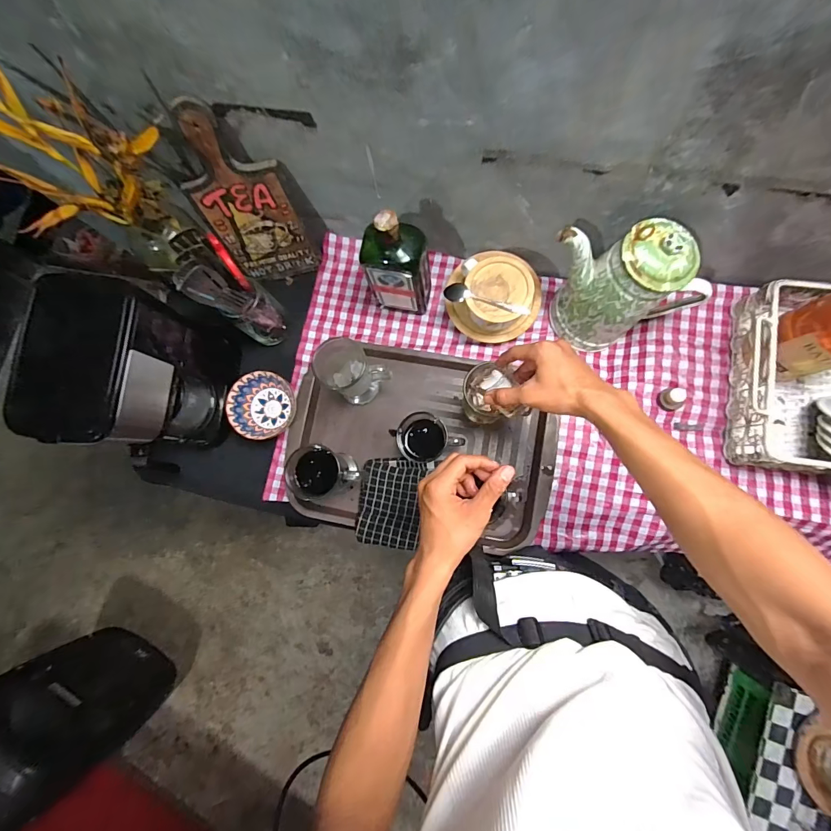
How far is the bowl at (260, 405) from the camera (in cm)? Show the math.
Edge pixels: (224, 405), (295, 405)
Real size across the line of sight ≈ 11.8 cm
Size in pixels = 295 - 224 = 71 px
Focal length ≈ 390 px
Distance = focal length · real size / size in pixels = 390 · 11.8 / 71 = 64.8 cm
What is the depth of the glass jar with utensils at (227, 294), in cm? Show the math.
Edge pixels: (171, 235), (276, 345)
Real size across the line of sight ≈ 22.9 cm
Size in pixels = √((276 - 171)² + (345 - 235)²) = 152 px
Distance = focal length · real size / size in pixels = 390 · 22.9 / 152 = 58.8 cm
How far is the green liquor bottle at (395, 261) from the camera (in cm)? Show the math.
Edge pixels: (394, 212), (394, 310)
Real size across the line of sight ≈ 14.6 cm
Size in pixels = 310 - 212 = 98 px
Distance = focal length · real size / size in pixels = 390 · 14.6 / 98 = 58.1 cm
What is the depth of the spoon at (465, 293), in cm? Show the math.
Edge pixels: (442, 292), (527, 308)
Real size across the line of sight ≈ 12.8 cm
Size in pixels = √((527 - 442)² + (308 - 292)²) = 86 px
Distance = focal length · real size / size in pixels = 390 · 12.8 / 86 = 58.0 cm
